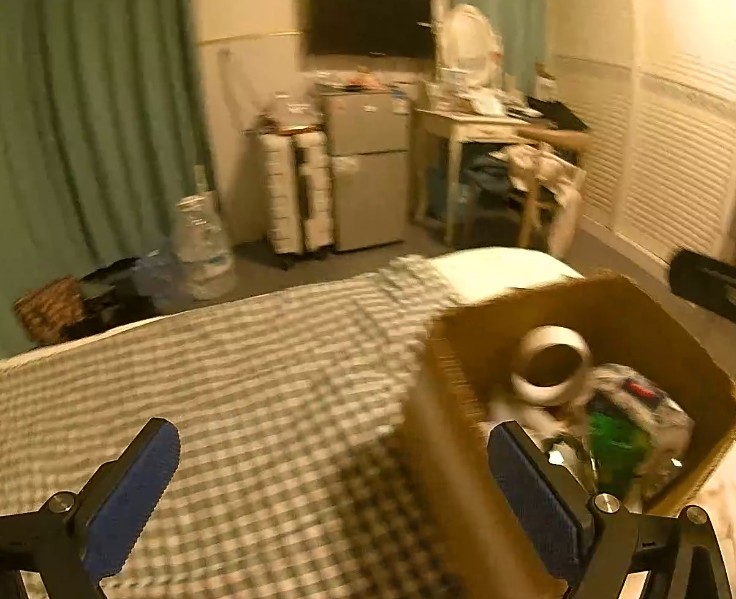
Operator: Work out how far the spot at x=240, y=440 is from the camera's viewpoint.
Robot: About 36.4 cm
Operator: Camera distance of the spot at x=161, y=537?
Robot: About 26.7 cm
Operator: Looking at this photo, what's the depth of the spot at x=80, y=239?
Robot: About 164.9 cm
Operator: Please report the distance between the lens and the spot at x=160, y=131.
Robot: About 161.7 cm
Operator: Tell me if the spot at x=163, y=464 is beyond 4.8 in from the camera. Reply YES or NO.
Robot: NO
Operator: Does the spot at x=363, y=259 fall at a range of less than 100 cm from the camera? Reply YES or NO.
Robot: NO
